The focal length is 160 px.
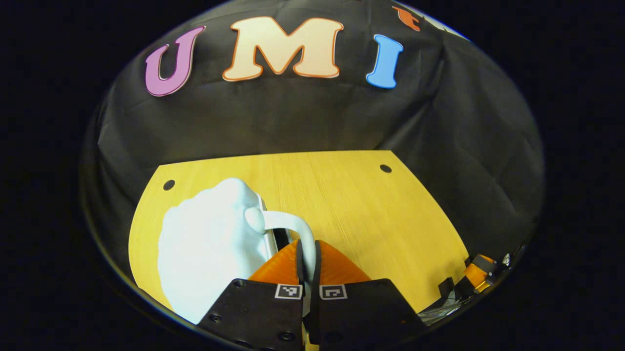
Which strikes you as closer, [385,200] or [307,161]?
[385,200]

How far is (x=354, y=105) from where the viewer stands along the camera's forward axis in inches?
20.36

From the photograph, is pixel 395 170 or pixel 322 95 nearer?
pixel 322 95

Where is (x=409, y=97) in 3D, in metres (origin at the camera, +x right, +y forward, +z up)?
(0.456, 0.523, 0.426)

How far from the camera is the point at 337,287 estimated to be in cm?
6.4

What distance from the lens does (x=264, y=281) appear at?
72mm

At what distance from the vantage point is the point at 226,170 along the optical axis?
0.484 meters

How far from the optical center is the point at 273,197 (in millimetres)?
424

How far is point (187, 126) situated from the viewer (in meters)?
0.399

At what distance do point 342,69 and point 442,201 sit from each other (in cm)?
91.3

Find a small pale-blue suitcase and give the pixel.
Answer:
(210, 243)

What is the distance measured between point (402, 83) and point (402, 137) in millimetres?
335

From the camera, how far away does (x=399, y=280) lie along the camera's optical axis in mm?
257

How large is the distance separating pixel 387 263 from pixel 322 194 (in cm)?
28.2

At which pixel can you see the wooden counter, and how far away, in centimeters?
(370, 214), 40.6 centimeters

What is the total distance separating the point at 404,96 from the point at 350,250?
2.349 ft

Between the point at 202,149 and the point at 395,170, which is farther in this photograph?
the point at 395,170

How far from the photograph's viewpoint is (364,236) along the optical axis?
1.154 feet

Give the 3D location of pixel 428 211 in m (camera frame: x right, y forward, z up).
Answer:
(0.427, 0.439, -0.135)
